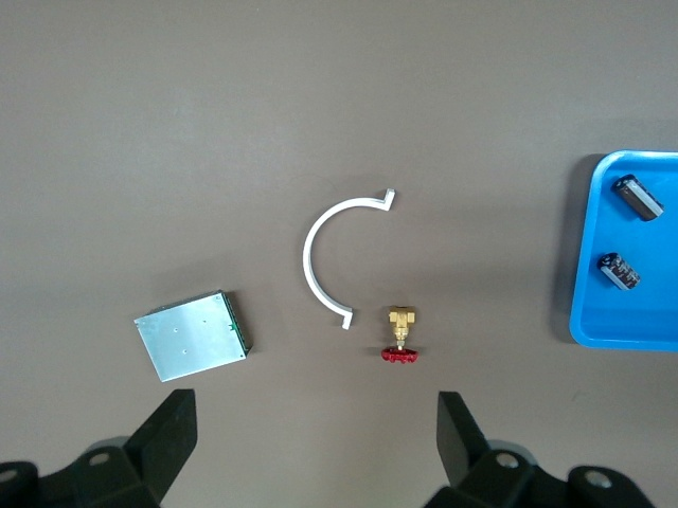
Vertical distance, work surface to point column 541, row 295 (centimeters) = 0.0
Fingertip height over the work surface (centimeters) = 41.3
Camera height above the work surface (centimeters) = 56.1
